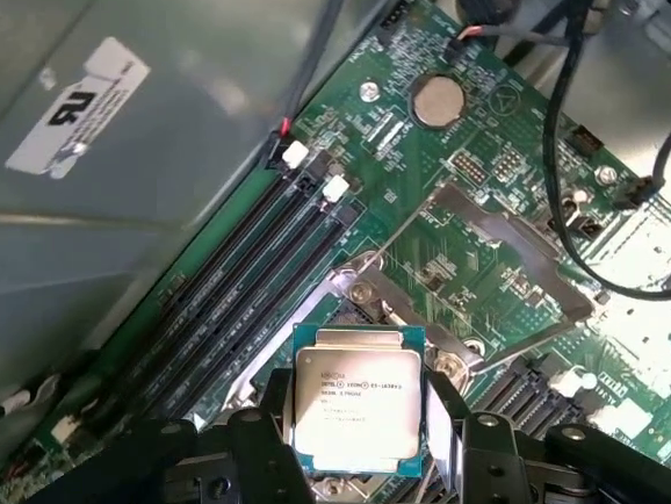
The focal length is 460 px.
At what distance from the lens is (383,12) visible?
0.19 m

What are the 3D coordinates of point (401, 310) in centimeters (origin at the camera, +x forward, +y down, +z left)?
(18.1, 2.3, -2.6)

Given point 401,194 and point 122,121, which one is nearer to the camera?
point 122,121

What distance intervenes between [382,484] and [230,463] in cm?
11.8

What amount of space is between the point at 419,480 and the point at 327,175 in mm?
134

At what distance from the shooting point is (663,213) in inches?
7.37

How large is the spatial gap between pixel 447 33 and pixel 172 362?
0.600 feet

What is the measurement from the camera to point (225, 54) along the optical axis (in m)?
0.12

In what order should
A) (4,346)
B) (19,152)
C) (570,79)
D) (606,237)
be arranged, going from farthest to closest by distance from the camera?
(606,237), (570,79), (4,346), (19,152)

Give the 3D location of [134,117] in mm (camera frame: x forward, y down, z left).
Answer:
(102, -30, 46)

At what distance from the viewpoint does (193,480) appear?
9.4cm

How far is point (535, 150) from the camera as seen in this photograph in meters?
0.19

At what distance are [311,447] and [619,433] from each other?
0.14m

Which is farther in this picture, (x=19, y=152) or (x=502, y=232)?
(x=502, y=232)

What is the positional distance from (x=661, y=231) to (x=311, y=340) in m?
0.15

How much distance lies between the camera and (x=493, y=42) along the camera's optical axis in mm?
200

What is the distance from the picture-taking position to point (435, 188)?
192 millimetres

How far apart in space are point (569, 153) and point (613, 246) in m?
0.04

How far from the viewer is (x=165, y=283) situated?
0.650ft

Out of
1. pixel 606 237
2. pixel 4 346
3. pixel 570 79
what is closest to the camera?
pixel 4 346

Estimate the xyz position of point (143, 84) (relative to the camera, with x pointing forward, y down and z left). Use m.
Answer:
(0.096, -0.036, 0.041)

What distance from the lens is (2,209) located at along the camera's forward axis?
8.7 cm
